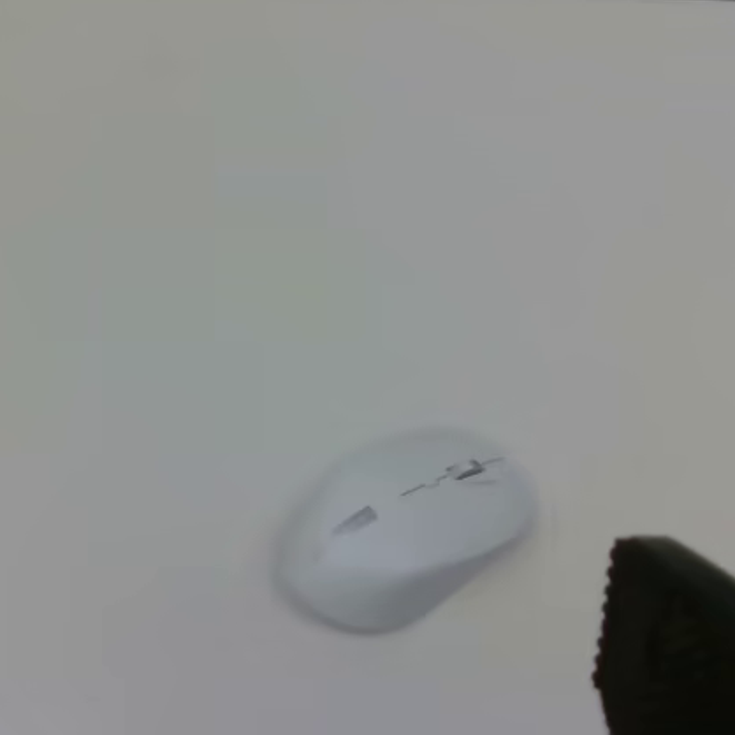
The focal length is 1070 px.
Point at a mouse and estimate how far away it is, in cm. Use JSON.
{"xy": [408, 530], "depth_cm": 40.0}
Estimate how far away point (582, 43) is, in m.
0.602
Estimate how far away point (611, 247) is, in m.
0.502
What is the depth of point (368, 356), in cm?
45.7
